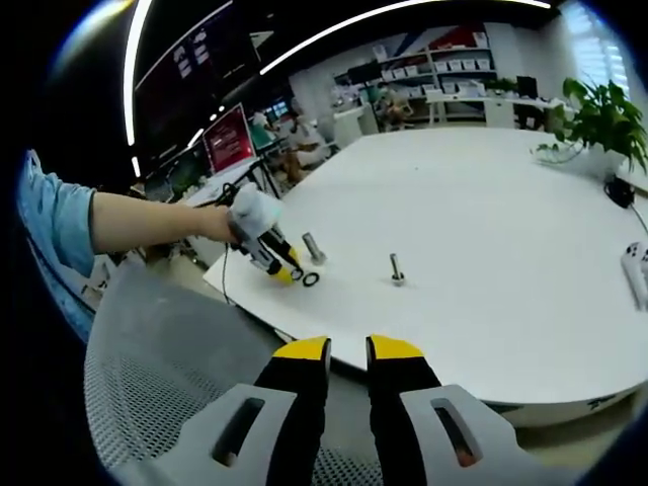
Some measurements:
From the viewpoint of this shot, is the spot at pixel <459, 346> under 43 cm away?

Yes.

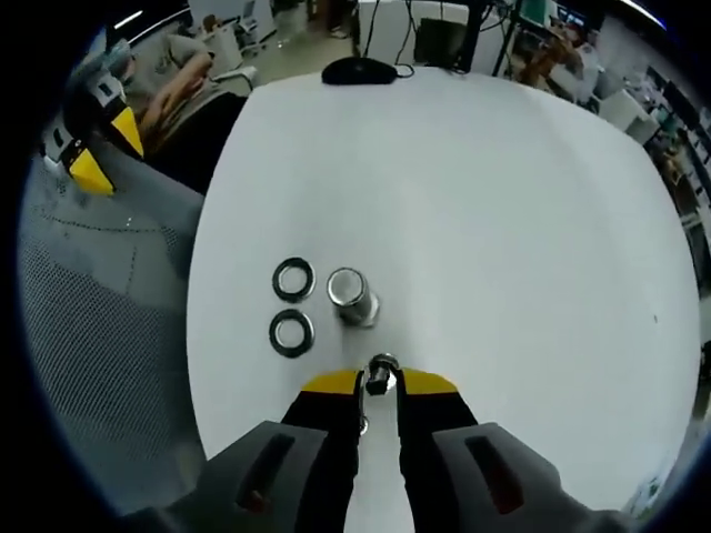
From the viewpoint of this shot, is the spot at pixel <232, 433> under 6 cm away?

No.

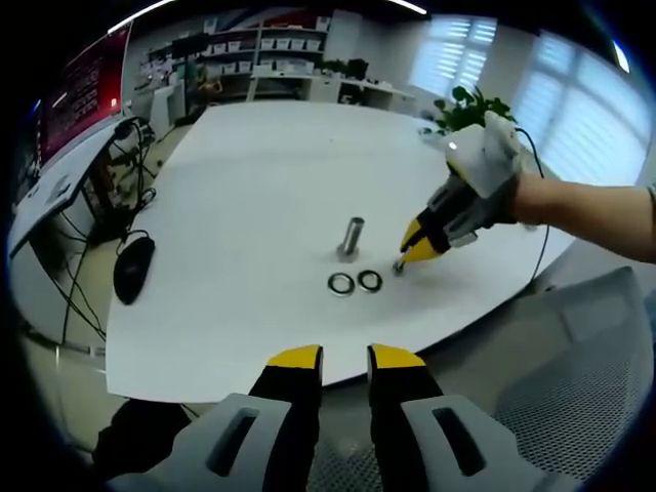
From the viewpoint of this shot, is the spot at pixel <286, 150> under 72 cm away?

Yes.

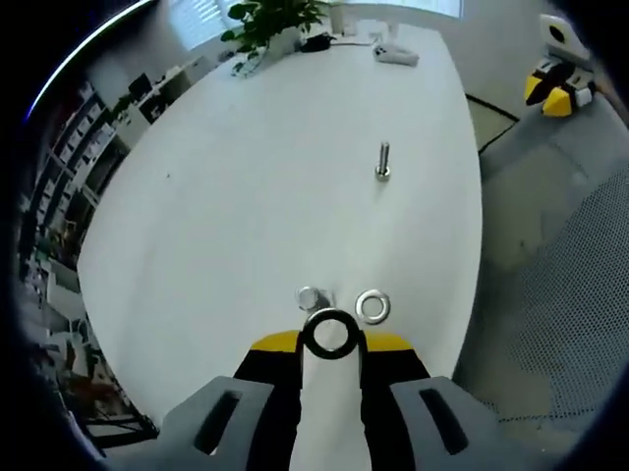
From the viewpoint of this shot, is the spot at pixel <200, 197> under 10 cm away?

No.

